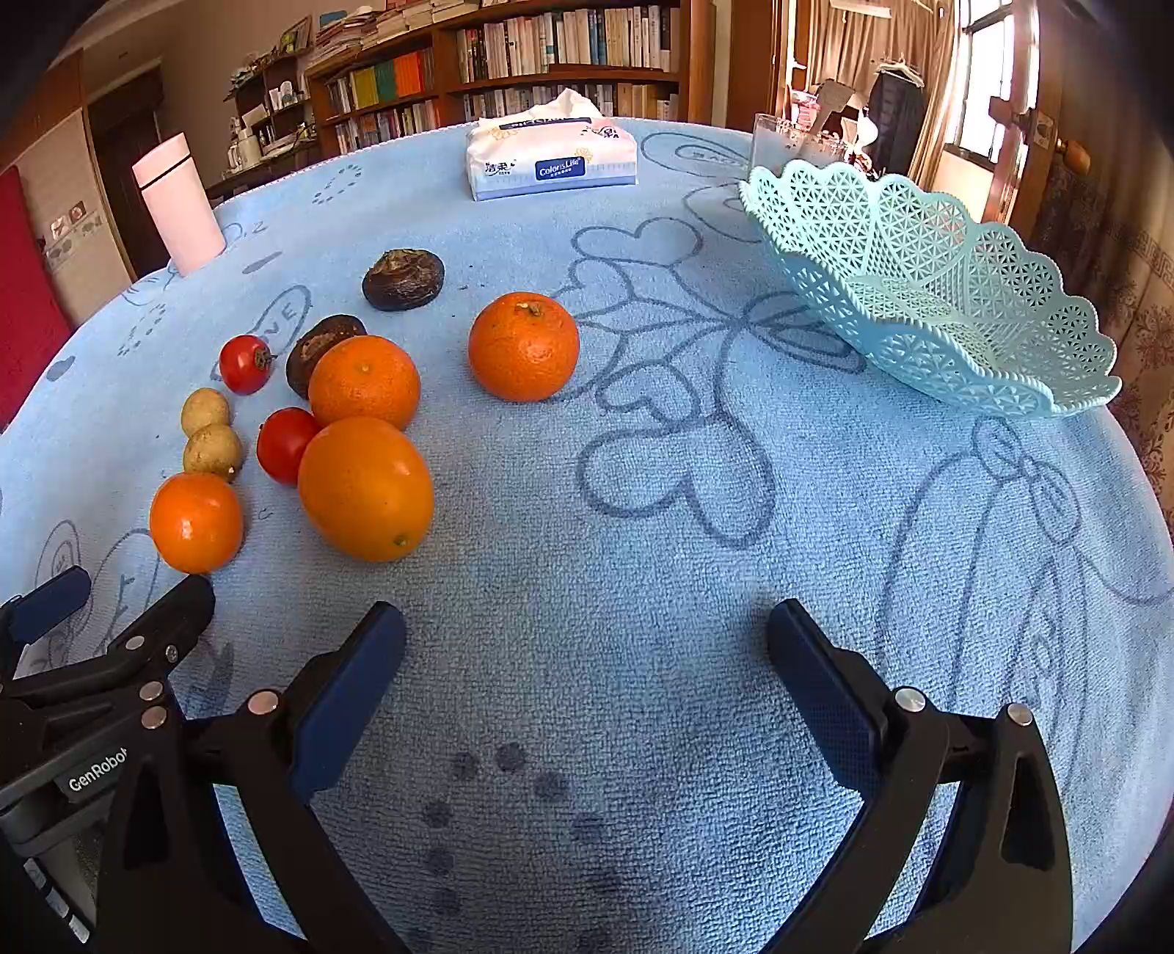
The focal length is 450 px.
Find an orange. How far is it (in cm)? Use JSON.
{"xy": [523, 343], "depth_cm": 13.6}
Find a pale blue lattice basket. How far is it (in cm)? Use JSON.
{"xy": [943, 299], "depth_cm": 19.2}
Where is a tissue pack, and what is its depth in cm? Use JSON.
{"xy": [564, 144], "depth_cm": 26.1}
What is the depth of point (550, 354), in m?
0.139
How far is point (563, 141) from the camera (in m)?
0.260
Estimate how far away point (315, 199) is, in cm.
33.8
